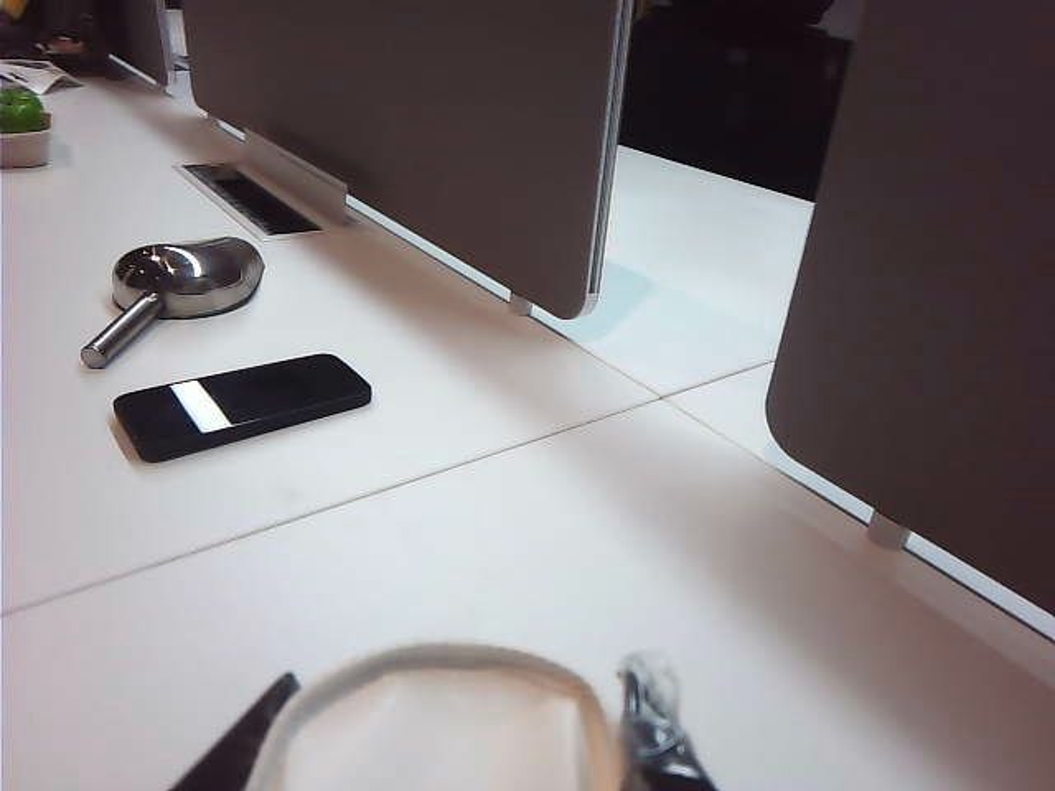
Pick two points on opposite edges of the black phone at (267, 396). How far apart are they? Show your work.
Real size ≈ 16.2 cm
Endpoints: (128, 431), (356, 374)
Apparent size = sqrt((356 - 128)^2 + (431 - 374)^2) = 235 px
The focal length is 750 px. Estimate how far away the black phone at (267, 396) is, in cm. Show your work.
Distance from the camera = focal length * real size / apparent size = 750 * 16.2 / 235 = 51.7 cm
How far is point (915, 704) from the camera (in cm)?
36.7
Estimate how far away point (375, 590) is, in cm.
40.2
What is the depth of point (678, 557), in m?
0.445
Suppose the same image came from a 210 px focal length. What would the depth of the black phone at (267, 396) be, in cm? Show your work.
Distance from the camera = focal length * real size / apparent size = 210 * 16.2 / 235 = 14.5 cm
